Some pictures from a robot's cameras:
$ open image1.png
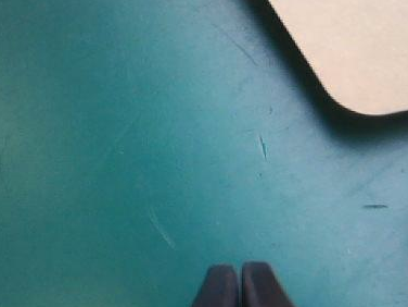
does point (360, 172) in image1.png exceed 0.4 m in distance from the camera No.
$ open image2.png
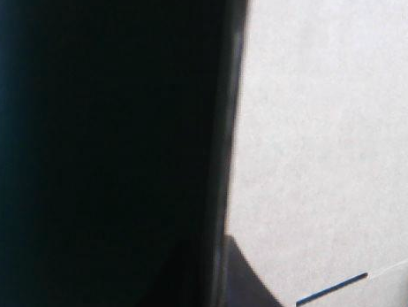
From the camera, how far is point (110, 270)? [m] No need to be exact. 0.14 m.
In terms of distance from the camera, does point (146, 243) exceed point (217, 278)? Yes.
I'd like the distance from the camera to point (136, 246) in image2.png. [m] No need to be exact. 0.14 m.
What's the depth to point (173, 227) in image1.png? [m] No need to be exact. 0.23 m.
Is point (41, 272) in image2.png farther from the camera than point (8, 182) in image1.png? No.
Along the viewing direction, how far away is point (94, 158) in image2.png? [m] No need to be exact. 0.12 m.
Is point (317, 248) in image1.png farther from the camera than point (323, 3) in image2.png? Yes.
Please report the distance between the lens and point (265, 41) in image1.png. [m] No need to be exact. 0.24 m.
